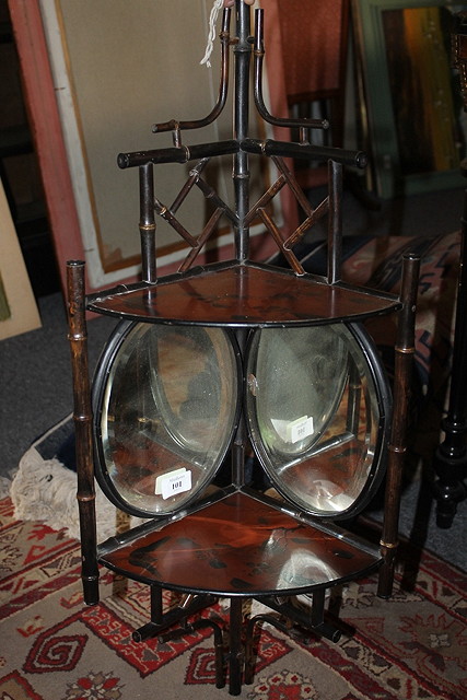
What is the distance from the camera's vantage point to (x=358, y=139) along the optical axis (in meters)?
4.11

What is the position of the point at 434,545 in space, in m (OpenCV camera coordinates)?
(0.37, 0.36, 1.62)

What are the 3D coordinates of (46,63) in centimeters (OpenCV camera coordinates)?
(-52, -80, 246)

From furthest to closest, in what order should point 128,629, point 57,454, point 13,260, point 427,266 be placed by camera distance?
point 13,260, point 427,266, point 57,454, point 128,629

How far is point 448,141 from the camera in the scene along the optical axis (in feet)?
12.4

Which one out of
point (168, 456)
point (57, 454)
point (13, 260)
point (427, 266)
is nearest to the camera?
point (168, 456)

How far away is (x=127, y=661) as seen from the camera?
4.39 ft

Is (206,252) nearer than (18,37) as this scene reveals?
No

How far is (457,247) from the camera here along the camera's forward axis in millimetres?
2098

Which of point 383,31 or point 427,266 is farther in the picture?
point 383,31

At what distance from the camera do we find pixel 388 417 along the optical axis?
1.03 metres

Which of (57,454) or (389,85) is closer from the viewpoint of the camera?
(57,454)

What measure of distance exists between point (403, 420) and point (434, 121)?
300cm

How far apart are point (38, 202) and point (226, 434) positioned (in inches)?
85.2

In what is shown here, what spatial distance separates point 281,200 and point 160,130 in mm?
2140

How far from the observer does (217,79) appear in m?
2.81

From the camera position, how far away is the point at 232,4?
1087mm

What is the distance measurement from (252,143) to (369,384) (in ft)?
1.11

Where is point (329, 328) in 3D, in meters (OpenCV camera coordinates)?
(0.12, -0.03, 1.10)

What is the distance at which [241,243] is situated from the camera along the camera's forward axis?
3.84 ft

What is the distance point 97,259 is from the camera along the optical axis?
2.70 meters

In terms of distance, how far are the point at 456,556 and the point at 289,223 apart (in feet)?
5.95

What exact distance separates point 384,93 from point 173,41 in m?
1.26
